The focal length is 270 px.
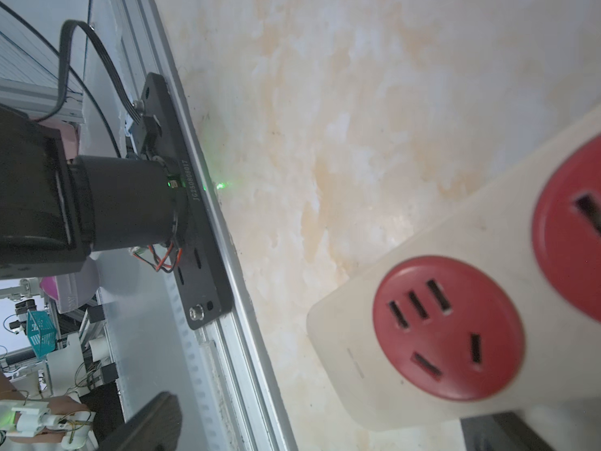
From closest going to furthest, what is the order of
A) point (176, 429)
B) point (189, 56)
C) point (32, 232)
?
point (176, 429) < point (32, 232) < point (189, 56)

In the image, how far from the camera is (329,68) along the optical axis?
0.13m

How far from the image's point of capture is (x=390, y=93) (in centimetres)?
10.7

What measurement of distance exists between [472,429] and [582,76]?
100 millimetres

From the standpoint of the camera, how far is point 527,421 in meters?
0.08

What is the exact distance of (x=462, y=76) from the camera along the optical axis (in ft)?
0.29

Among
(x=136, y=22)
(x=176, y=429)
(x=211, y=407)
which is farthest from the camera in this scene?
(x=136, y=22)

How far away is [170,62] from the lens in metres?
0.23

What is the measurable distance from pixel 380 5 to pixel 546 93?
0.216 feet

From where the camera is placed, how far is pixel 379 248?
0.380 ft

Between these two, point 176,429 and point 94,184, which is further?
point 94,184

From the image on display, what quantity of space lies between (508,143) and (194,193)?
19.1cm

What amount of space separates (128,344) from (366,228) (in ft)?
1.56

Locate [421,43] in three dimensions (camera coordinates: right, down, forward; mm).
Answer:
(42, -59, 98)

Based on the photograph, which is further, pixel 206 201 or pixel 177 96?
pixel 177 96

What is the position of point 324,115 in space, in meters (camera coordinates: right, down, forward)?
(0.012, -0.048, 0.131)

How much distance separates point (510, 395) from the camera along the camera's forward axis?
6.3cm

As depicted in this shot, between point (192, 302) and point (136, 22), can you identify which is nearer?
point (192, 302)

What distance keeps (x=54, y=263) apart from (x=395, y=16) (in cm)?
20.6

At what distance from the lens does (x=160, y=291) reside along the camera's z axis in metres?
0.30

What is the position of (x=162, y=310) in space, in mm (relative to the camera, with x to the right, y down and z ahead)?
(-152, 88, 302)

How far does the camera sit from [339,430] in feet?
0.46
